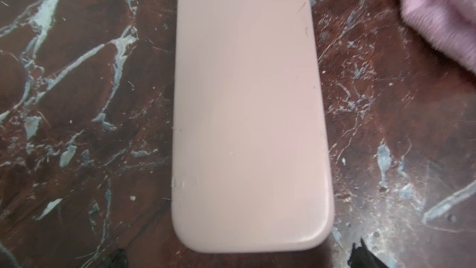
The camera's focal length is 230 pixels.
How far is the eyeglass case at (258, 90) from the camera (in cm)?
10.6
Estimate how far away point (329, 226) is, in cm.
9.0
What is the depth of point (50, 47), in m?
0.153
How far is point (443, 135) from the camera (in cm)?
12.4
